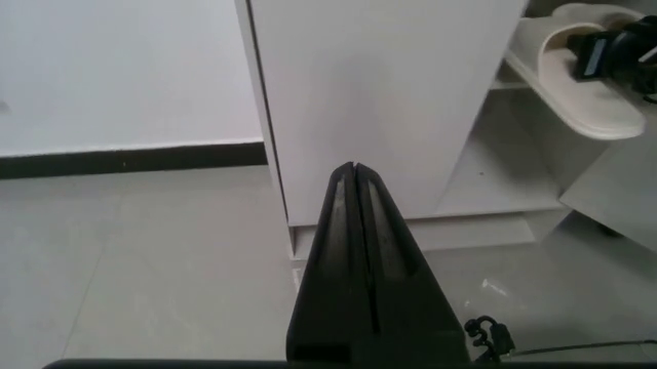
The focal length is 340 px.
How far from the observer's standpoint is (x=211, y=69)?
630mm

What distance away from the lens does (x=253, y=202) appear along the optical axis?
74.6 centimetres

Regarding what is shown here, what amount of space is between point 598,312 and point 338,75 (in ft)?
2.154

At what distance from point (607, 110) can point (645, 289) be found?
1.676ft

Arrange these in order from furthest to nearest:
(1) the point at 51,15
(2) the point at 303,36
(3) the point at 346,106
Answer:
1. (1) the point at 51,15
2. (3) the point at 346,106
3. (2) the point at 303,36

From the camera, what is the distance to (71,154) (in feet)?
2.458

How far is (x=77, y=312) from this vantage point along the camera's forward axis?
24.20 inches

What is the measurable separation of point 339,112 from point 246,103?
365mm

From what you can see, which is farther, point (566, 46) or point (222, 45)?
point (222, 45)

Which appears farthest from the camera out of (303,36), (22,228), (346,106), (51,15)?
(22,228)

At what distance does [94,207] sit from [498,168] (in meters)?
0.850

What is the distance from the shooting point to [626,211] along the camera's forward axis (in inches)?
20.43

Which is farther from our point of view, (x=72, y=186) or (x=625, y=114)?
(x=72, y=186)

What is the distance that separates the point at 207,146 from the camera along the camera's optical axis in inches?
29.87

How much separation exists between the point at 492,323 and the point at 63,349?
2.480ft

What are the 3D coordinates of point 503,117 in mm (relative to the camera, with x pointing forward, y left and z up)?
(690, -369, 149)

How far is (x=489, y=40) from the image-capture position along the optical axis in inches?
13.00

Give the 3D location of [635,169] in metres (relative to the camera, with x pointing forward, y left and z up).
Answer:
(0.470, -0.443, 0.028)

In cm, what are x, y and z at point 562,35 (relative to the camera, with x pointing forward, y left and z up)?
(38.4, -27.5, 17.9)

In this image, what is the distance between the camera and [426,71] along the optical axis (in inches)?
13.86

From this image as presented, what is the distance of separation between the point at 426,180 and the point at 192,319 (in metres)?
0.476

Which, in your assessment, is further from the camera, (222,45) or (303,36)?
(222,45)

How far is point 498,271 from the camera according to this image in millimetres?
657
